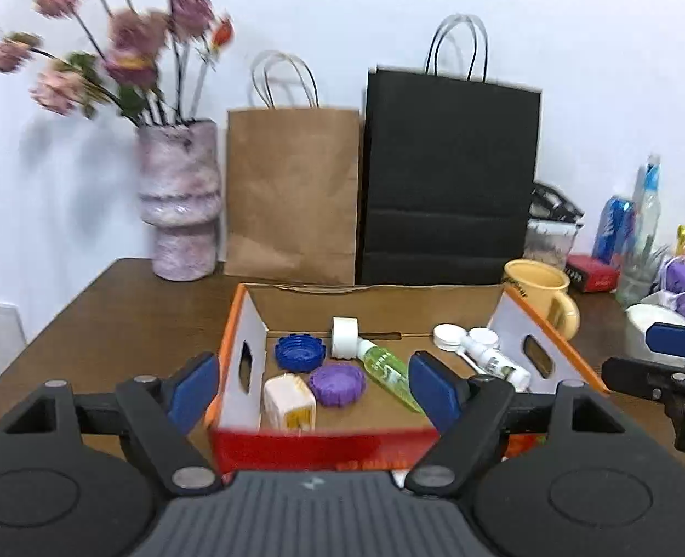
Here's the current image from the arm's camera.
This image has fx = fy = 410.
**How far is the green bottle located at (386, 372) from where the picture was taken (m)?**
0.400

**Could you estimate how far the purple cap located at (337, 384) is from the camera (m)?**
0.383

**How far from the camera would you say the yellow-and-white carton located at (289, 402) is (m)?**
0.327

**In this photo, does the small white bottle located at (496, 361) lie less than 1 m from the point the shot was taken from? Yes or no?**
Yes

**Say how far the box located at (238, 380) is from the purple cap located at (337, 384). In m, please.**
0.097

**Depth estimate for the blue cap located at (298, 351), please. In m, please.**
0.429

